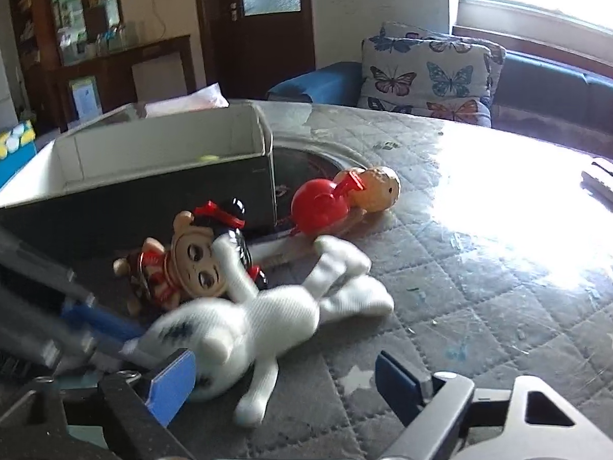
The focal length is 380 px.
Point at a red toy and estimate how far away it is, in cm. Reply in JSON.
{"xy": [320, 206], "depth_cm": 29.2}
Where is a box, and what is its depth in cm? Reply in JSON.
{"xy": [102, 190], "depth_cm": 28.0}
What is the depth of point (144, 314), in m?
0.25
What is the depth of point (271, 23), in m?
2.02
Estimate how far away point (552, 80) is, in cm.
119.8
